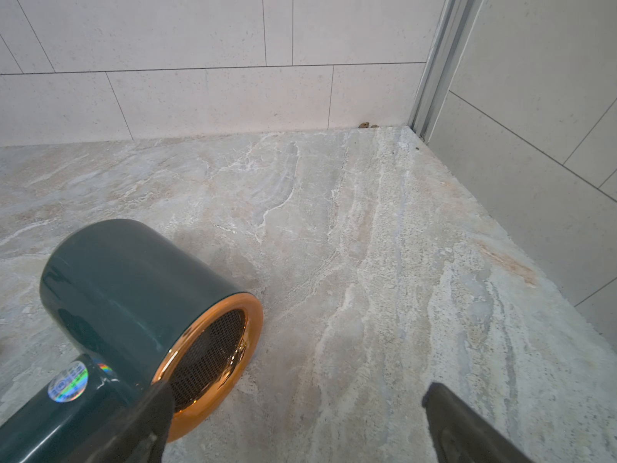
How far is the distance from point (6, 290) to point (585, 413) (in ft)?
1.372

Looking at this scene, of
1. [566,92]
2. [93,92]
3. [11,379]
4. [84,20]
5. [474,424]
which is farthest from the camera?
[93,92]

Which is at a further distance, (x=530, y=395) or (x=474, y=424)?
(x=530, y=395)

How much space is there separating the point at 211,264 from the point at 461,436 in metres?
0.201

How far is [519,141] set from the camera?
0.281 m

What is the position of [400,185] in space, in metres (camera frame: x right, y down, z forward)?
(0.109, -0.050, 0.320)

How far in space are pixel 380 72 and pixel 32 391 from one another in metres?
0.499

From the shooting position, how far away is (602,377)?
17.6 centimetres

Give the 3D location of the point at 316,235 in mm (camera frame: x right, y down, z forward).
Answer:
(7, 4, 254)

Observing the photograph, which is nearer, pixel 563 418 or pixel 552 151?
pixel 563 418

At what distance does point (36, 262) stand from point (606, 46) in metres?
0.489

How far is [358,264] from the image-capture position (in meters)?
0.232

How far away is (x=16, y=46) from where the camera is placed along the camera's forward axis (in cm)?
31.0

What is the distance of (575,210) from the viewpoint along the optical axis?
234 millimetres

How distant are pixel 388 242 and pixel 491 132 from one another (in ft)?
0.607

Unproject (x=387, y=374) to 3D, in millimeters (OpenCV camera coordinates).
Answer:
(52, 88, 169)

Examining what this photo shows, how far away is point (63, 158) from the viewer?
1.093ft

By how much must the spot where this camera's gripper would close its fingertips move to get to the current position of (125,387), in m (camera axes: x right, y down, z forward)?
(-0.075, 0.007, 0.012)

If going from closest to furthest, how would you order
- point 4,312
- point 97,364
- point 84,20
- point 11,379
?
point 97,364
point 11,379
point 4,312
point 84,20

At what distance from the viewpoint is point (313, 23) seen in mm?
359

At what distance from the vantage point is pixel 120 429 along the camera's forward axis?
0.204 feet

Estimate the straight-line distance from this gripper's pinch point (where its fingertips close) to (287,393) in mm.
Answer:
76

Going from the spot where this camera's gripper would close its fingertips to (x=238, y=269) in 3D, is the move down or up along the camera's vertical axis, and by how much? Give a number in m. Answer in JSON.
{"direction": "up", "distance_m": 0.024}

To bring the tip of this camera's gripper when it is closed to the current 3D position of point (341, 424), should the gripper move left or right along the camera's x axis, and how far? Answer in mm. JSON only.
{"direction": "right", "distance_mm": 23}

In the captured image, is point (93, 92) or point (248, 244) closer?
point (248, 244)

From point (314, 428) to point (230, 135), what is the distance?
0.357 metres

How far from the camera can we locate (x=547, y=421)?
0.510ft
